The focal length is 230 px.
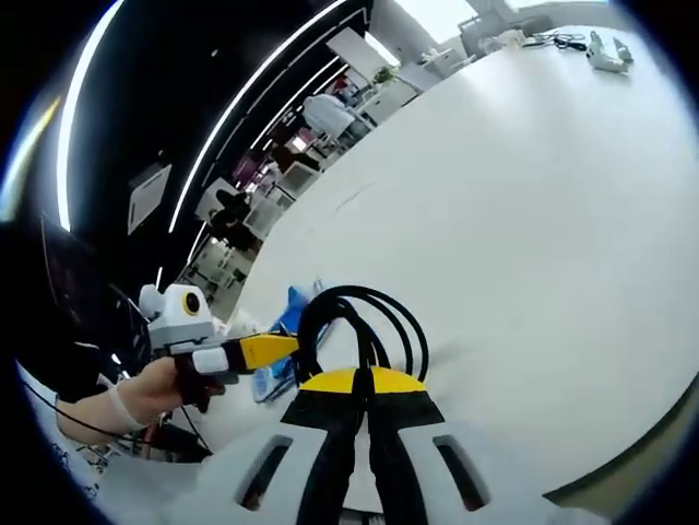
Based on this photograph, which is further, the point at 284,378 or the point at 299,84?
the point at 299,84

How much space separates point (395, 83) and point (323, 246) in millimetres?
3169

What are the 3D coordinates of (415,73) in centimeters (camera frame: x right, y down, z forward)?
(33.6, -116.6, 101.4)

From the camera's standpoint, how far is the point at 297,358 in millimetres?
173

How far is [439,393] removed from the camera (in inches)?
5.91

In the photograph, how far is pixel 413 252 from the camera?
27.2 cm

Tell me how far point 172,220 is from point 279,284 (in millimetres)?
5357

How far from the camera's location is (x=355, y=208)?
0.489 metres

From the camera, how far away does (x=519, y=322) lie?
13.7 cm

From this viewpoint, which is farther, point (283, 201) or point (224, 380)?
point (283, 201)

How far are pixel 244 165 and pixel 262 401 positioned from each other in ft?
11.977

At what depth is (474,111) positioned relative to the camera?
1.222 ft

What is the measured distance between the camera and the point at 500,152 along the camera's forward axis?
0.249 meters

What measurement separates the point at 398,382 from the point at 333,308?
94 millimetres

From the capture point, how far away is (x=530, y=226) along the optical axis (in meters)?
0.168

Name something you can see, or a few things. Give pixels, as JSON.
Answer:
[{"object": "blue pack", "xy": [286, 328]}]

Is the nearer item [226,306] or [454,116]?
[454,116]

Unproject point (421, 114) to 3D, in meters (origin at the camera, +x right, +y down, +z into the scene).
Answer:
(0.194, -0.484, 0.606)
